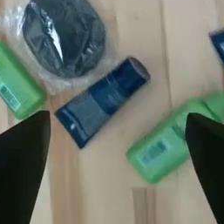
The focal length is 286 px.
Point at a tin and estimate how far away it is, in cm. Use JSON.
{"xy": [64, 40], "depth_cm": 27.9}
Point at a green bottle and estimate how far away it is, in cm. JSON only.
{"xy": [170, 145], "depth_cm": 23.4}
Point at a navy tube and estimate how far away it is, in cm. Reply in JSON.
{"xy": [100, 102], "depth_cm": 25.8}
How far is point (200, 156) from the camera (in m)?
0.10
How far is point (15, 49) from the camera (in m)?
0.31
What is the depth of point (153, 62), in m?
0.26
